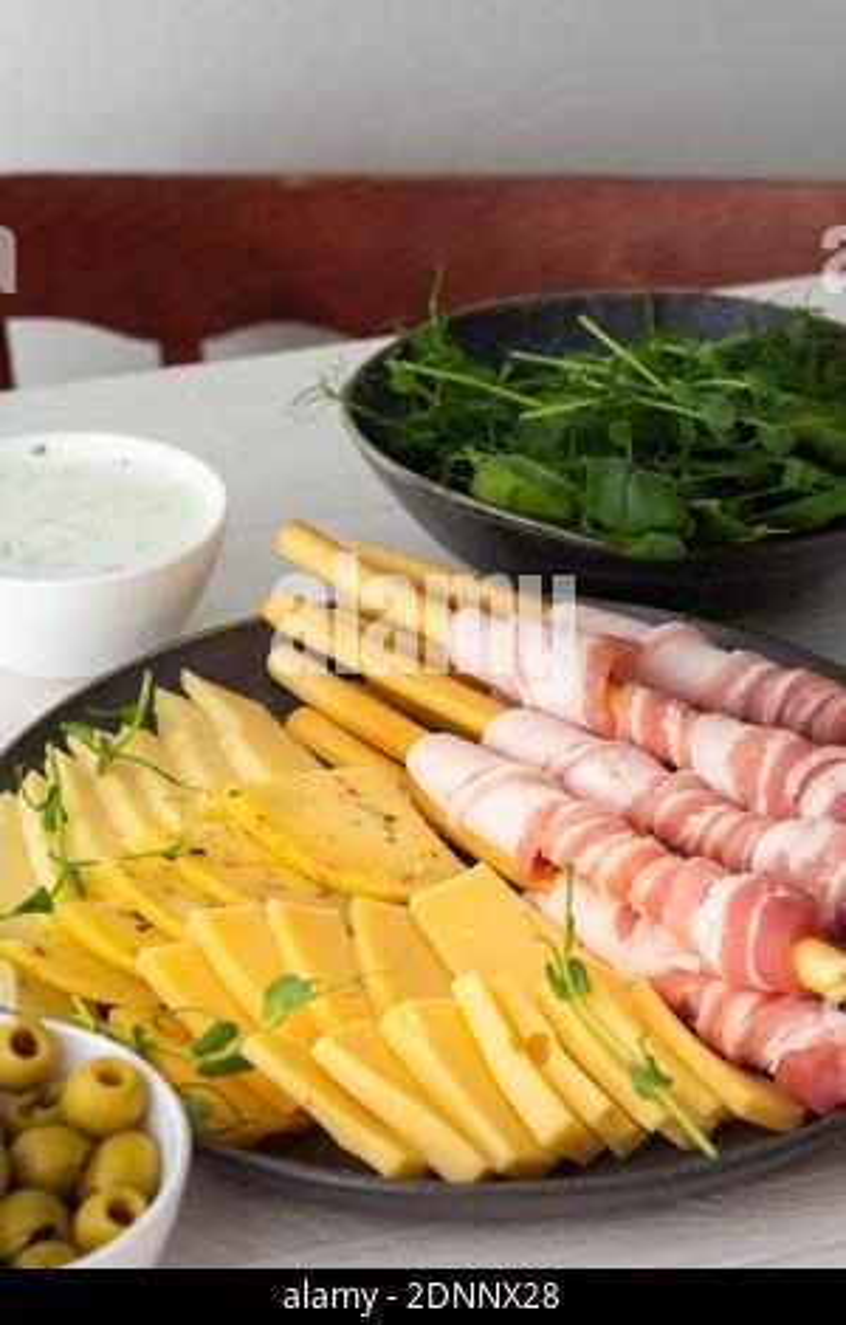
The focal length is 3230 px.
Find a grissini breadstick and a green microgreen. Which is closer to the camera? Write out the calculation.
Grissini breadstick: at (370, 740), depth ≈ 101.9 cm
Green microgreen: at (633, 1055), depth ≈ 84.4 cm
Compare the depths: 84.4 < 101.9
Closer to the camera: green microgreen
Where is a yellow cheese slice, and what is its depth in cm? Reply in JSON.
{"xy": [345, 833], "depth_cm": 94.5}
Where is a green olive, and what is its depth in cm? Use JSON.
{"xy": [105, 1098], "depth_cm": 80.0}
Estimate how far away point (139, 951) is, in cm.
88.6
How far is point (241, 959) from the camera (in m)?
0.870
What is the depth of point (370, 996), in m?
0.875
